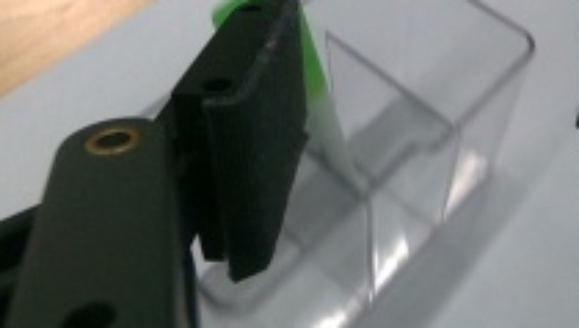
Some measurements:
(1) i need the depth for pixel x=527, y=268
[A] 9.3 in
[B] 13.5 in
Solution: A
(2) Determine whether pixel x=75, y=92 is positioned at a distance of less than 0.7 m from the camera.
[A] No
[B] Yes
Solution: B
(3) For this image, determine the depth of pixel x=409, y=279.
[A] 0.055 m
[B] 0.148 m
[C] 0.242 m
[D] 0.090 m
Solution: C
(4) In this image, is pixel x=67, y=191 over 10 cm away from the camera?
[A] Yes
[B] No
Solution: B
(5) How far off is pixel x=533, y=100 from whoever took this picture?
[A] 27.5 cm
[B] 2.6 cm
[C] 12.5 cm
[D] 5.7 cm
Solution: A
